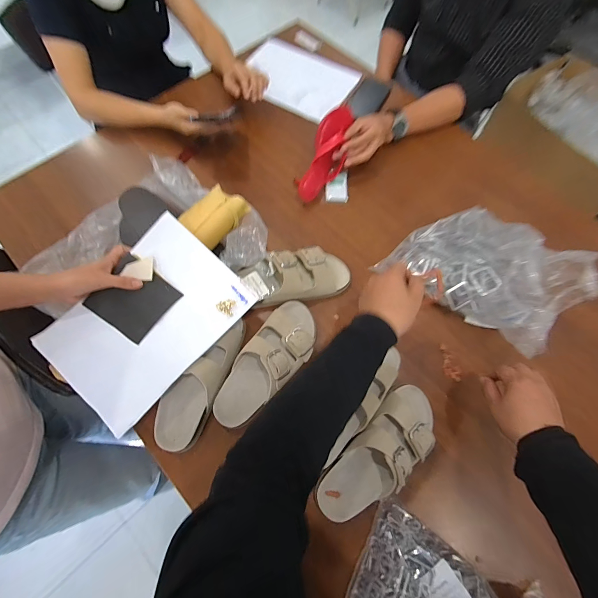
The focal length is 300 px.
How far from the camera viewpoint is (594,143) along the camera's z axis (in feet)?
3.501

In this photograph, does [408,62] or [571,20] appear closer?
[408,62]

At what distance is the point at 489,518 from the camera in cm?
48.1

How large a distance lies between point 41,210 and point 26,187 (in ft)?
0.240

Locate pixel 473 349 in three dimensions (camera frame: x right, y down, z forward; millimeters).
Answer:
(335, 97, 583)

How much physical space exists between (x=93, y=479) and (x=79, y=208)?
1.848 feet

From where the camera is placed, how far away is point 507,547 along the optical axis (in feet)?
1.535

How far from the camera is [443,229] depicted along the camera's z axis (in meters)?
0.589

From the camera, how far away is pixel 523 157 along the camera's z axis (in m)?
1.122

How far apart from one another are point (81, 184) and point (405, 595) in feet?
3.107

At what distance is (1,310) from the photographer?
482 millimetres

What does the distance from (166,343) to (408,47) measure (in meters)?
1.191

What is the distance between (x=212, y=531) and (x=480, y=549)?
1.502ft

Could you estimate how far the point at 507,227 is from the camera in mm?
480

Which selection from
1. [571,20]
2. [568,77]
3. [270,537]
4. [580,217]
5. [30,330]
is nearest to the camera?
[270,537]

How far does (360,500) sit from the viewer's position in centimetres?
45.0

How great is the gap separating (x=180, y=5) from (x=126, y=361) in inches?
36.02

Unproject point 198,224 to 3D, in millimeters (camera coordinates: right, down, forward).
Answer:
(-169, -125, 510)

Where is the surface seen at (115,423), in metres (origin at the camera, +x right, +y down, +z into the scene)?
(-0.270, 0.183, 0.446)

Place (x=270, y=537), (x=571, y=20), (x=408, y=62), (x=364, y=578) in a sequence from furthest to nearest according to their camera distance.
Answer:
(x=571, y=20) > (x=408, y=62) > (x=364, y=578) > (x=270, y=537)

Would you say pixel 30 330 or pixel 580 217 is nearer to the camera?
pixel 30 330

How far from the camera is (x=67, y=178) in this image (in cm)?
68.4

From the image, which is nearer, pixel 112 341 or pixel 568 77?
pixel 112 341
